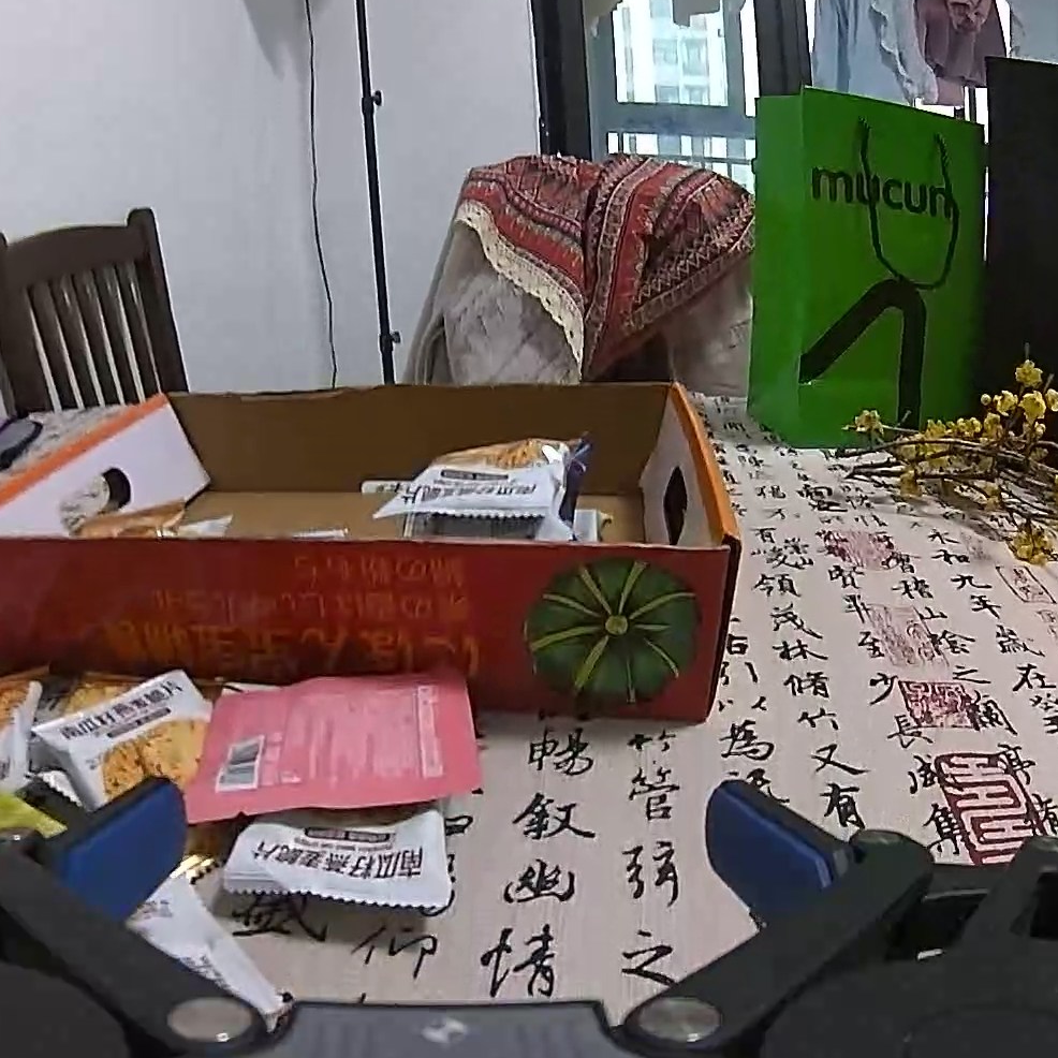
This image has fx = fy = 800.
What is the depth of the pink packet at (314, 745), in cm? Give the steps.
Real size ≈ 8.9 cm
Edge pixels: (199, 756), (474, 732)
Size in the image = √((474 - 199)² + (756 - 732)²) = 276 px
Depth = focal length × real size / size in the image = 800 × 8.9 / 276 = 25.8 cm
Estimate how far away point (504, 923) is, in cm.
20.6
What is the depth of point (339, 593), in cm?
27.5
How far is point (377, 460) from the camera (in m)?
0.492
